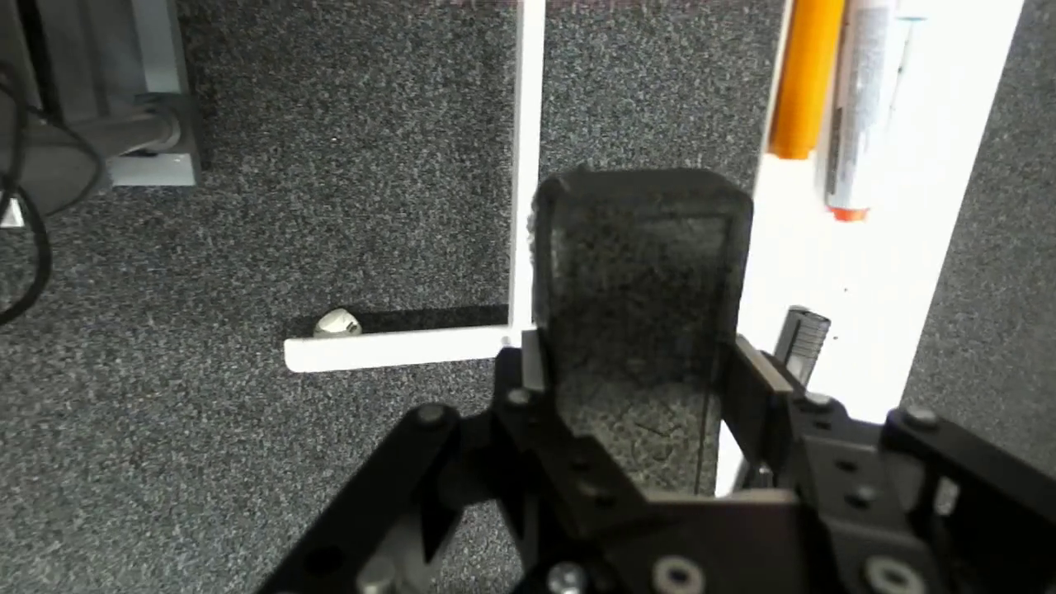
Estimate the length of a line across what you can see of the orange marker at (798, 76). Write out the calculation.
True size ~ 1.9 cm
Edge pixels: (780, 73), (830, 82)
Apparent size = sqrt((830 - 780)**2 + (82 - 73)**2) = 51 px
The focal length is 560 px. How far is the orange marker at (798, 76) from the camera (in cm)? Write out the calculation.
Distance from the camera = focal length * true size / apparent size = 560 * 1.9 / 51 = 20.9 cm
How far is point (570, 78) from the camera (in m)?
0.974
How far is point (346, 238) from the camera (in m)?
0.966
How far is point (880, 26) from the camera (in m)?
0.219
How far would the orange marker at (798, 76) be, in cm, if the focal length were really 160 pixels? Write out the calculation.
Distance from the camera = focal length * true size / apparent size = 160 * 1.9 / 51 = 6.0 cm
